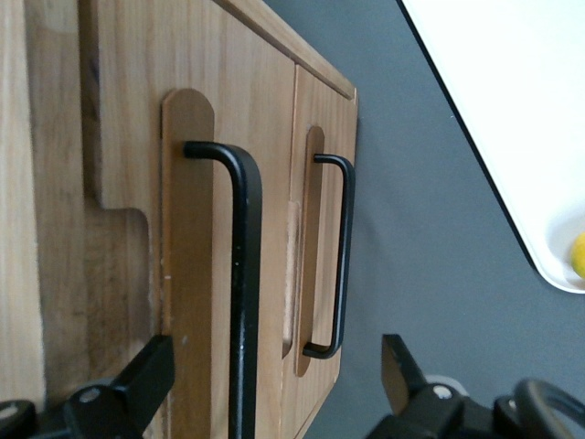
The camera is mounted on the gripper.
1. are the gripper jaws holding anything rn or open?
They're open with nothing held between them.
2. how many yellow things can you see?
just one
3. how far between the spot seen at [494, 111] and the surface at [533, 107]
31 mm.
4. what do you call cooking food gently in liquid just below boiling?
simmering
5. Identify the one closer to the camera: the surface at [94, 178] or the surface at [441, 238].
The surface at [94, 178].
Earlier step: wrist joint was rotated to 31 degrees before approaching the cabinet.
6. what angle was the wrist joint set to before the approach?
It was rotated to 31 degrees.
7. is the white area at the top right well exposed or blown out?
It's blown out, with almost no detail in most of it.
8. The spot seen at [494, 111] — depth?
334 mm.
